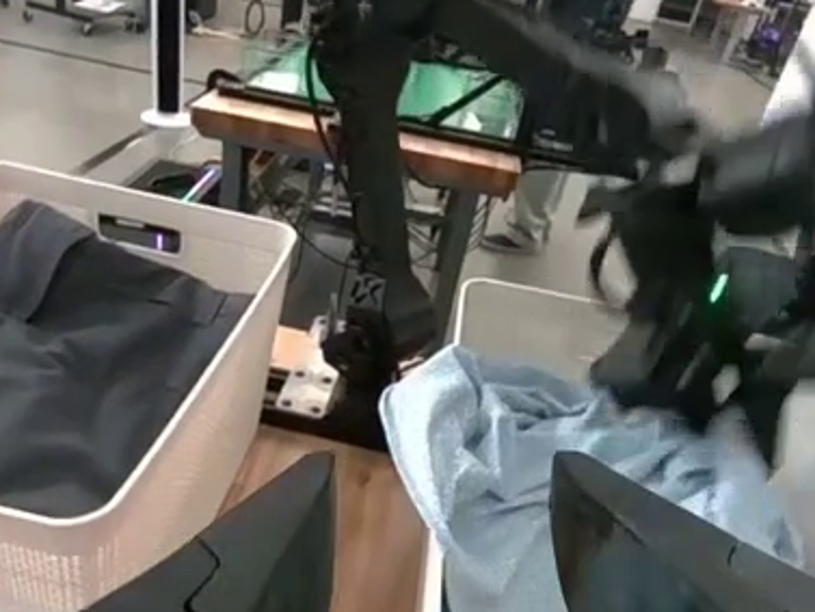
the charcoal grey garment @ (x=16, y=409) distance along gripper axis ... 12.7 in
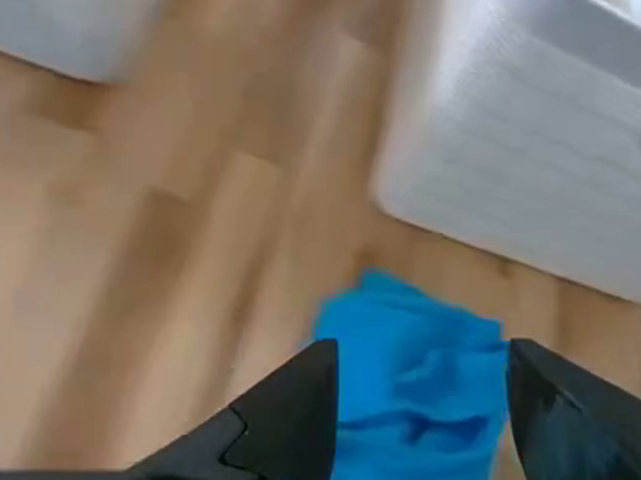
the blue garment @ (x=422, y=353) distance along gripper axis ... 8.4 in
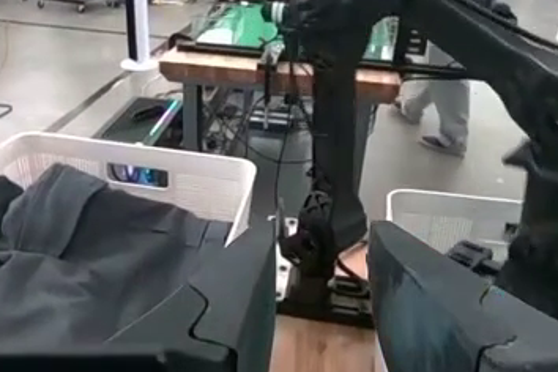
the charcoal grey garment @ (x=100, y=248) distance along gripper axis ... 13.5 in
